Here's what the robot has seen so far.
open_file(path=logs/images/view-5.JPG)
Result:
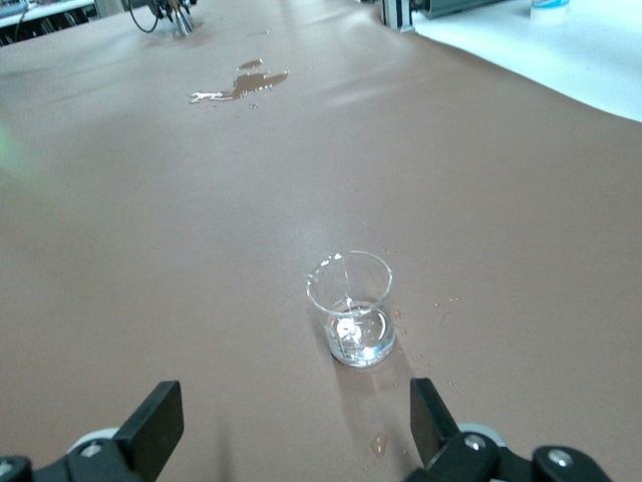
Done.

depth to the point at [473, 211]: 32.0 centimetres
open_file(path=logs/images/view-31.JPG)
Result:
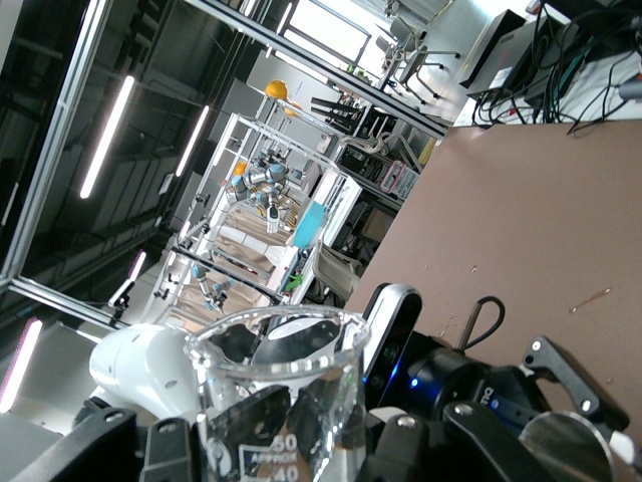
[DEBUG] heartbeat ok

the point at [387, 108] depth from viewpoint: 128.3 centimetres
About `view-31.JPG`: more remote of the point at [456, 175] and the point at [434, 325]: the point at [456, 175]
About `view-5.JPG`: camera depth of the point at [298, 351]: 25.5 centimetres
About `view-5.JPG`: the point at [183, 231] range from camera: 37.9 centimetres
